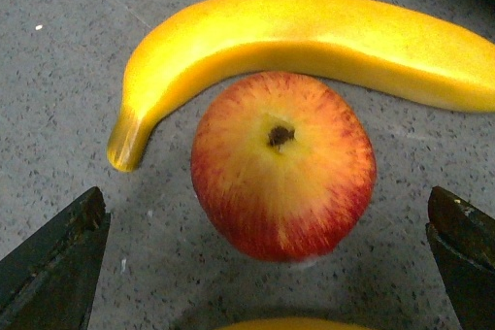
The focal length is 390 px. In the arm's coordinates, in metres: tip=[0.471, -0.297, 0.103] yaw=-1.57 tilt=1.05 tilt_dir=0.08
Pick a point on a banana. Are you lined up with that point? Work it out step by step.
Banana: pixel (302, 43)
Going straight down, the gripper lands at: (260, 213)
Offset right in the picture ≈ 0.021 m
Offset up in the picture ≈ 0.083 m
Picture right, in the arm's axes = (cos(yaw), sin(yaw)) = (cos(-1.57), sin(-1.57)) = (0.001, -1.000)
Picture up, in the arm's axes = (-sin(yaw), cos(yaw)) = (1.000, 0.001)
Move = offset right × picture right + offset up × picture up = 0.021 × (0.001, -1.000) + 0.083 × (1.000, 0.001) = (0.083, -0.021) m
Goal = tip + move = (0.471, -0.297) + (0.083, -0.021) = (0.554, -0.318) m
Distance to move = √(0.083² + (-0.021)²) = 0.086 m
Lined up (within 0.02 m)? 0.086 ≥ 0.02, so no
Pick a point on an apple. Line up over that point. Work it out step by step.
Apple: pixel (282, 165)
Going straight down, the gripper lands at: (260, 213)
Offset right in the picture ≈ 0.008 m
Offset up in the picture ≈ 0.015 m
Picture right, in the arm's axes = (cos(yaw), sin(yaw)) = (cos(-1.57), sin(-1.57)) = (0.001, -1.000)
Picture up, in the arm's axes = (-sin(yaw), cos(yaw)) = (1.000, 0.001)
Move = offset right × picture right + offset up × picture up = 0.008 × (0.001, -1.000) + 0.015 × (1.000, 0.001) = (0.015, -0.008) m
Goal = tip + move = (0.471, -0.297) + (0.015, -0.008) = (0.486, -0.305) m
Distance to move = √(0.015² + (-0.008)²) = 0.017 m
Lined up before moving (within 0.02 m)? 0.017 < 0.02, so yes
